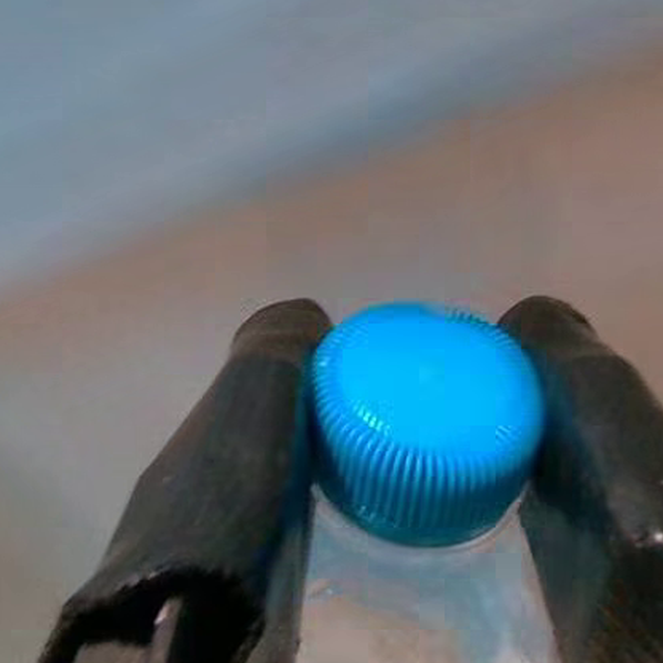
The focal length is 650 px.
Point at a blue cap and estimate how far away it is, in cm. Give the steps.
Location: (429, 408)
Endpoints: (427, 305), (427, 544)
Span in the image = 544 - 305 = 239 px
Actual span ~ 2.9 cm
Depth = focal length * actual span / span in the image = 650 * 2.9 / 239 = 7.9 cm
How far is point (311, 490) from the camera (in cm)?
7.3
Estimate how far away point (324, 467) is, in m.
0.074
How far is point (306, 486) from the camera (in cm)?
7.0
